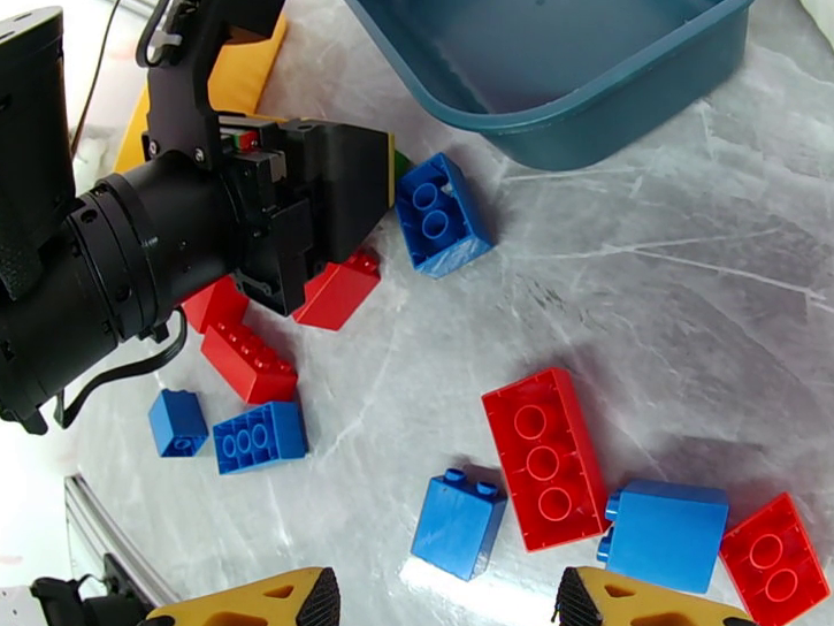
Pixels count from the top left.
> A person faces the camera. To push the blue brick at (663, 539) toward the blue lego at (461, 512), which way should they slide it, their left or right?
right
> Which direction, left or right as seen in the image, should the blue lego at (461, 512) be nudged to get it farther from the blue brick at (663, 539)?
left
